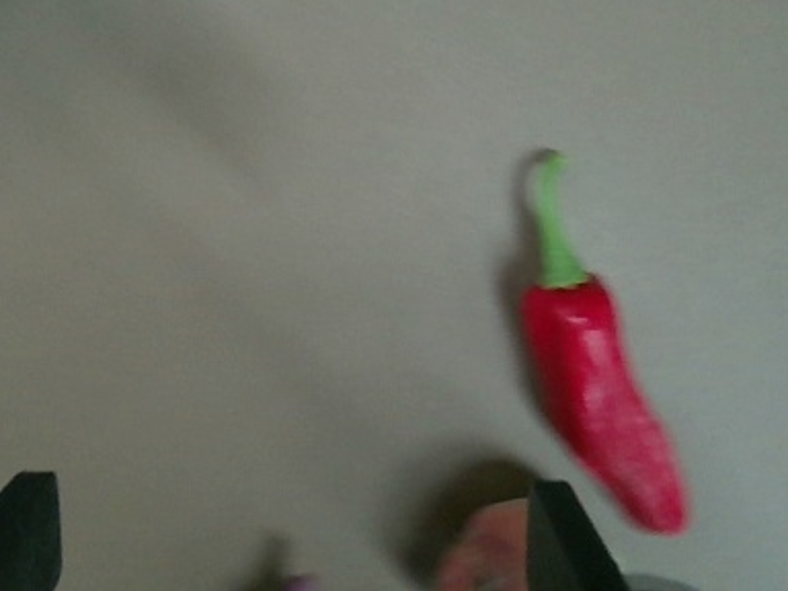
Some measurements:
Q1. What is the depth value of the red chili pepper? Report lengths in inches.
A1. 12.5

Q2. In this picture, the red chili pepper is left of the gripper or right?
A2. right

